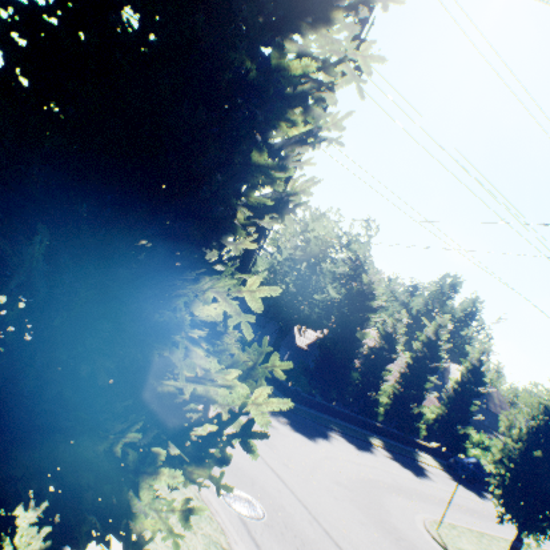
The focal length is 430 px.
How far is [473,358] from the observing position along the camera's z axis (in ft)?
128

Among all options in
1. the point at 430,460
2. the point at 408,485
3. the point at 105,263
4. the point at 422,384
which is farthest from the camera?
the point at 422,384

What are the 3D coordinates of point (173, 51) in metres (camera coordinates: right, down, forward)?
(-0.70, -1.52, 2.96)

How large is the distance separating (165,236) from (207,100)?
1466mm

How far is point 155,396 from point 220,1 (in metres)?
3.91

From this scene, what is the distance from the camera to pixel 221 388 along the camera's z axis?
4.26 m

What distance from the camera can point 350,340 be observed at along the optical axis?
30371 millimetres

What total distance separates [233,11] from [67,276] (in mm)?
3228

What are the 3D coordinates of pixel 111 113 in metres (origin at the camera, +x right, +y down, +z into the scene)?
(-1.30, -1.27, 3.39)

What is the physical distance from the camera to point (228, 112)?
15.1 feet

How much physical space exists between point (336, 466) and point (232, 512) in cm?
900

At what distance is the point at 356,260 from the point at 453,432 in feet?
56.7

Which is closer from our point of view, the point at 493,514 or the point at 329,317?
the point at 493,514

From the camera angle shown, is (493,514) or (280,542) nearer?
(280,542)

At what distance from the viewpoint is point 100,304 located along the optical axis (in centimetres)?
327

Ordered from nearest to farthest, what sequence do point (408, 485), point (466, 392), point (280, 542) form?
point (280, 542)
point (408, 485)
point (466, 392)

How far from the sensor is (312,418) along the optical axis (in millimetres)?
24588

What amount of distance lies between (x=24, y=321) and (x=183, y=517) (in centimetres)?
257

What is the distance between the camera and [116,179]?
383 centimetres

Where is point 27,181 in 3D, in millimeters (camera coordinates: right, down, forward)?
(-2279, -847, 3852)

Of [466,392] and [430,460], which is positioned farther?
[466,392]

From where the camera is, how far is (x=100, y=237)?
15.5 feet

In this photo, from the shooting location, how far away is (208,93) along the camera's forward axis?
433cm
